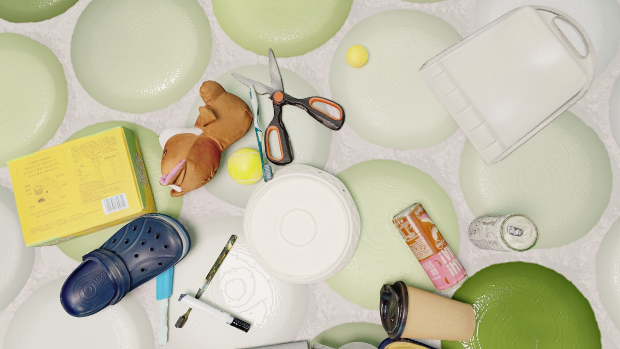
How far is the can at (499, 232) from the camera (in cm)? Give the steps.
Opposite edges: (468, 232), (538, 232)
Real size across the view ≈ 11.1 cm
Apparent size = 538 − 468 = 70 px
Focal length ≈ 440 px
Distance from the camera = focal length × real size / apparent size = 440 × 11.1 / 70 = 69.8 cm
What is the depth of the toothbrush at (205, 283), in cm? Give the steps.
Opposite edges: (235, 235), (177, 328)
Real size across the view ≈ 19.0 cm
Apparent size = √((235 − 177)² + (328 − 235)²) = 110 px
Distance from the camera = focal length × real size / apparent size = 440 × 19.0 / 110 = 76.0 cm
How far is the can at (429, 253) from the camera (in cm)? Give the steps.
Opposite edges: (404, 208), (457, 287)
Real size across the view ≈ 15.9 cm
Apparent size = √((457 − 404)² + (287 − 208)²) = 95 px
Distance from the camera = focal length × real size / apparent size = 440 × 15.9 / 95 = 73.6 cm
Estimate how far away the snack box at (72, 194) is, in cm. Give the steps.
Opposite edges: (16, 206), (145, 166)
Real size across the view ≈ 23.6 cm
Apparent size = √((145 − 16)² + (206 − 166)²) = 135 px
Distance from the camera = focal length × real size / apparent size = 440 × 23.6 / 135 = 76.9 cm
